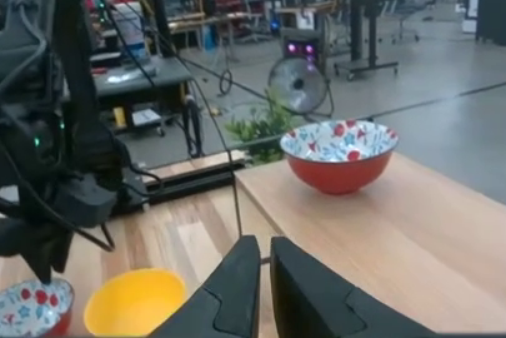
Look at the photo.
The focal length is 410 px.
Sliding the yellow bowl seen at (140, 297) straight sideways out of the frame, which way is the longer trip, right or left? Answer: right
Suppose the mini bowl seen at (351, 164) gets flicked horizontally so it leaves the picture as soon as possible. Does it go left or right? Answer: right
